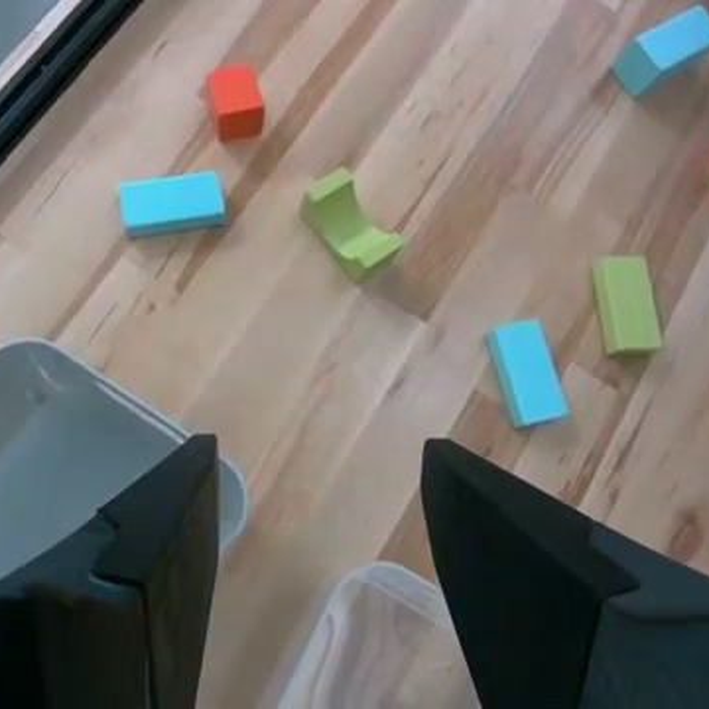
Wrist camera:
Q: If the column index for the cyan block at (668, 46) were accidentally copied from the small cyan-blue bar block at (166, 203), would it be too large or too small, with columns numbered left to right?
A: too small
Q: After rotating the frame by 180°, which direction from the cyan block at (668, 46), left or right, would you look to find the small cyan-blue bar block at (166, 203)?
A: right
